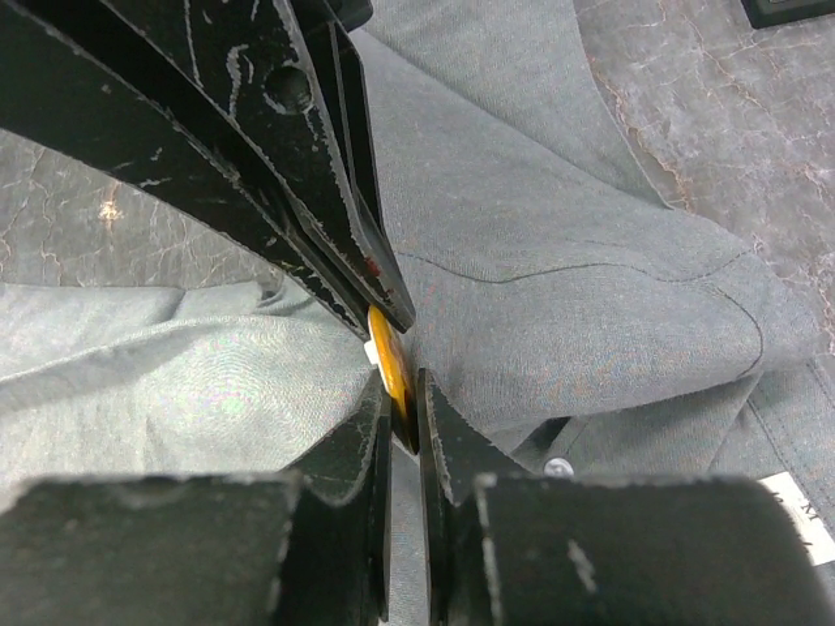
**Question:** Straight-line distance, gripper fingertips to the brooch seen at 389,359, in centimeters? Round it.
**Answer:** Estimated at 2 centimeters.

